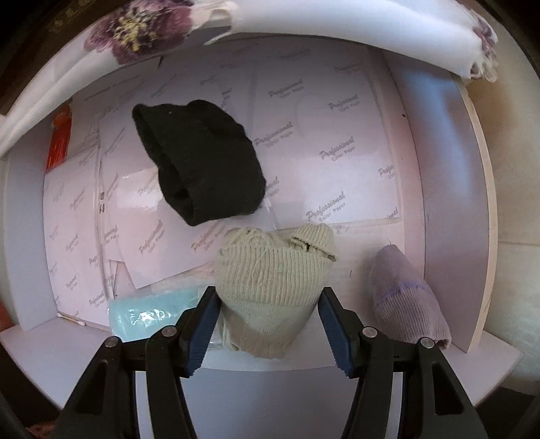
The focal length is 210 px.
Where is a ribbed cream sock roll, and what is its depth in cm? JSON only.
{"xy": [270, 281], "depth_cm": 9.4}
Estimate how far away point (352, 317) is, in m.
0.08
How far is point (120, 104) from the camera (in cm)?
15.6
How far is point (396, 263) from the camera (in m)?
0.13
